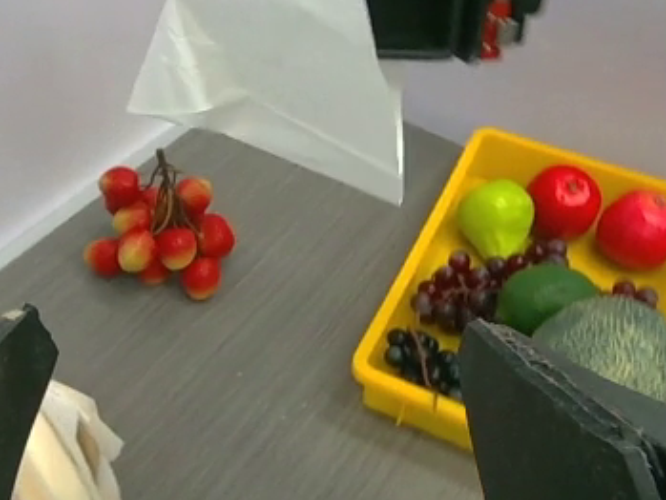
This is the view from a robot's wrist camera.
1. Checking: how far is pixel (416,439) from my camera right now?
about 24.8 in
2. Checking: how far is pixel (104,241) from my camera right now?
about 27.7 in
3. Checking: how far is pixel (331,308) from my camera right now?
about 28.4 in
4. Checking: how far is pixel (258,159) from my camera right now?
about 34.2 in
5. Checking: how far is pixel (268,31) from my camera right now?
about 8.5 in
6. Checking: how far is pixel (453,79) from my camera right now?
about 36.3 in
